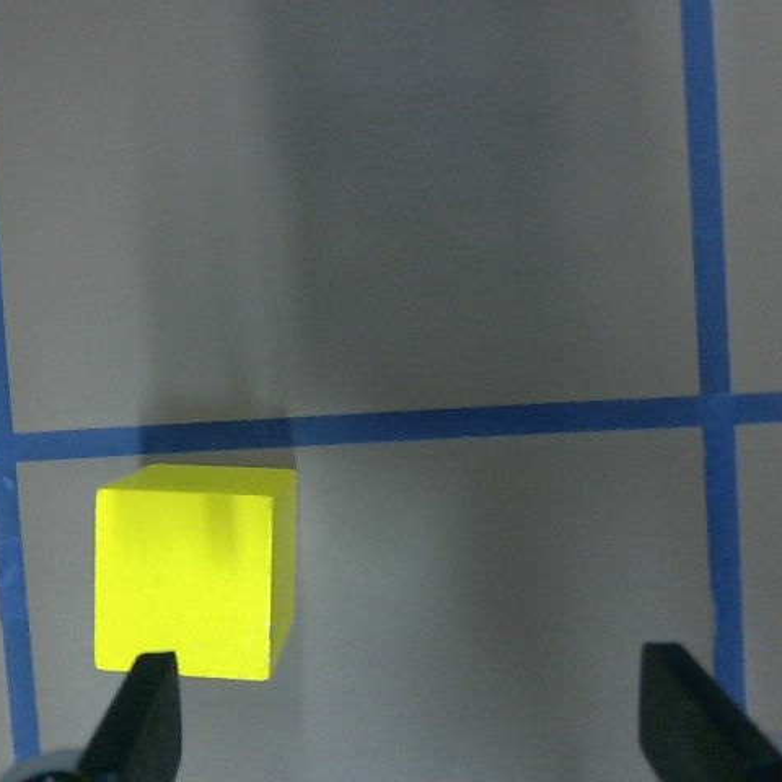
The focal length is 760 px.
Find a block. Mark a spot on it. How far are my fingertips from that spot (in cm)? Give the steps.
Where the fingertips would meet: at (405, 664), depth ≈ 16.0 cm
Block: at (196, 541), depth ≈ 20.5 cm
Ahead = object depth − fingertip depth = 20.5 − 16.0 = 4.5 cm
Right of the fingertips ≈ -5.3 cm
Down from the fingertips ≈ -1.7 cm
Straight-line distance = √(ahead² + right² + down²) = √(4.5² + (-5.3)² + (-1.7)²) = 7.2 cm
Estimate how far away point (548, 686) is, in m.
0.249
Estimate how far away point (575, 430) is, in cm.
24.6
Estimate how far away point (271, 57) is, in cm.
24.7
